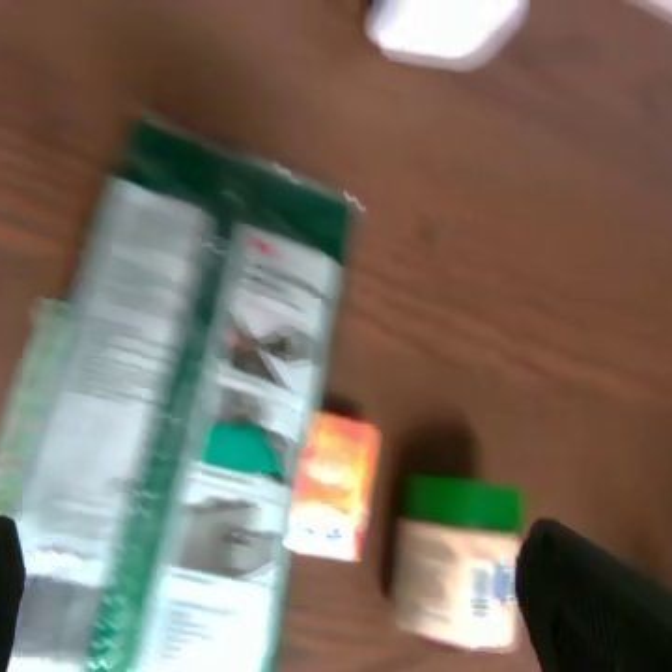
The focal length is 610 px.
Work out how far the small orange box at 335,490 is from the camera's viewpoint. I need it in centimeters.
roughly 32.8 cm
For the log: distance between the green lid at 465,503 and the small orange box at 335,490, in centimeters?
roughly 6.9 cm
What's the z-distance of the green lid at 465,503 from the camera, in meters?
roughly 0.319 m
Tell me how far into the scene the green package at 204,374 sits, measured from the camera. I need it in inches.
roughly 11.9 in
